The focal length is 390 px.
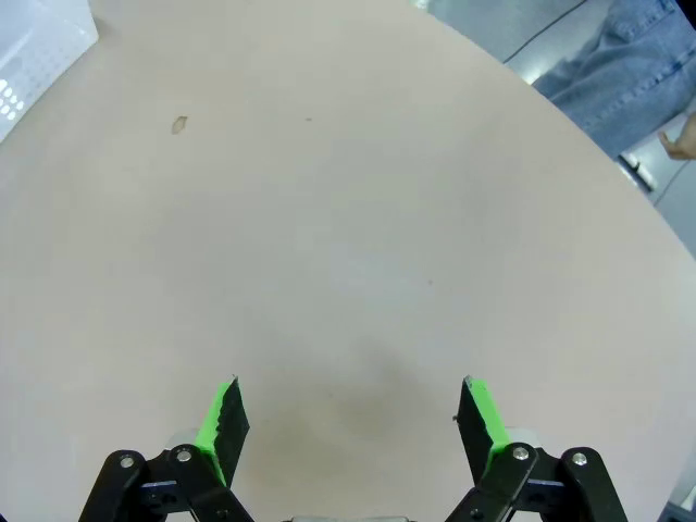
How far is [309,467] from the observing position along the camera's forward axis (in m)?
0.232

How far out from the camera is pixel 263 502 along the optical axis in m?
0.223

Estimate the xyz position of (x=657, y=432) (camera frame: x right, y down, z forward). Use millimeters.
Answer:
(293, 150, 272)

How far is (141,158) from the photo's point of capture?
0.823ft

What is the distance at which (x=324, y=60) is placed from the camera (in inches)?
11.23

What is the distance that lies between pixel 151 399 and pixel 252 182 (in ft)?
0.524

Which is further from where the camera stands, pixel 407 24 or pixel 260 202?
pixel 407 24

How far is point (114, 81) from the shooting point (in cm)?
25.8

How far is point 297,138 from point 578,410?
29.8cm

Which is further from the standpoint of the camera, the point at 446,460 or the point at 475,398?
the point at 446,460

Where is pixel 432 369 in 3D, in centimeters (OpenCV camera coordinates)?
(5.5, 6.3, 25.4)

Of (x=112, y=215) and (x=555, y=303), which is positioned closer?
(x=112, y=215)

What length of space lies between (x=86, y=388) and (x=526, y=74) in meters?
1.798

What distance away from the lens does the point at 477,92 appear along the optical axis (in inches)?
11.84

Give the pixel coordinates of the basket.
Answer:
[38,49]

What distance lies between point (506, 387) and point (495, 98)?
0.236 meters

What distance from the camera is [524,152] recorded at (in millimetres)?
297

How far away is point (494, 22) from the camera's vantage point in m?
1.426
